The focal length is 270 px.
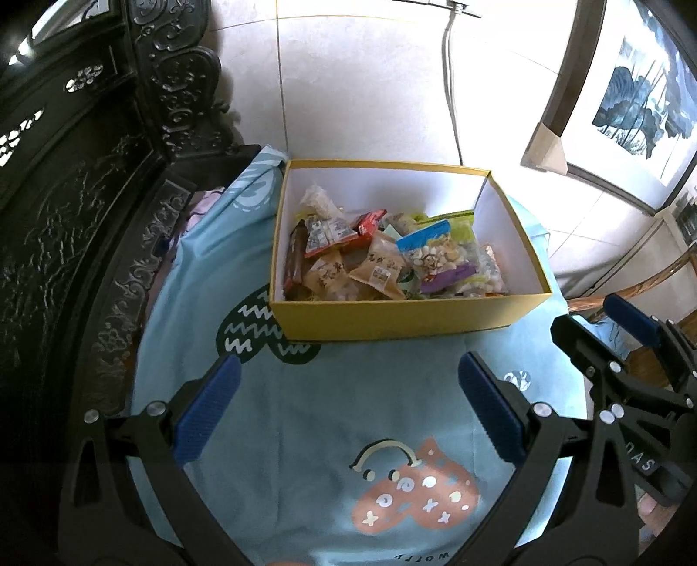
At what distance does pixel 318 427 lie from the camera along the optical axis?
0.278m

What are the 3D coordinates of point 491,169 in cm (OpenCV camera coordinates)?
(29.6, -21.9, 46.0)

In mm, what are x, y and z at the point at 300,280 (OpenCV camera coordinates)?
(-53, 4, 304)

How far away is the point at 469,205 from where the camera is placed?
0.432 m

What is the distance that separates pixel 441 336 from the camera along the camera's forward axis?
34.6 centimetres

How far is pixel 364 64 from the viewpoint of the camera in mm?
313

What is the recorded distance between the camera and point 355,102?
0.372 meters

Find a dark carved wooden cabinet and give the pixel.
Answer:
(65, 218)

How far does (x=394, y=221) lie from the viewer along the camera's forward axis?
1.343 ft

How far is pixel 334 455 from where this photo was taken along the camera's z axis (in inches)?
10.21

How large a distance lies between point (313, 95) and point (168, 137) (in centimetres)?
25.2

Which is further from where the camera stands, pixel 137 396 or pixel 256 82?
pixel 256 82

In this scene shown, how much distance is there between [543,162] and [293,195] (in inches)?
18.17

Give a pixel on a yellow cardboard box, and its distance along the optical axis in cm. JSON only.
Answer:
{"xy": [392, 318], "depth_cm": 26.9}

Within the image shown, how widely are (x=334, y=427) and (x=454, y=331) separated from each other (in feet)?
0.634

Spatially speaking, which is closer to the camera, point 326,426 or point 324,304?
point 324,304

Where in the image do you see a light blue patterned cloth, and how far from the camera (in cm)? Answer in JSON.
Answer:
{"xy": [331, 418], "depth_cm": 28.5}

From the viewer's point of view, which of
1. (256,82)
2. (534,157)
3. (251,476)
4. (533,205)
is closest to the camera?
(251,476)

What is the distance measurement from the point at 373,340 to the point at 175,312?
29.2 cm

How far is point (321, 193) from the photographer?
0.351 meters
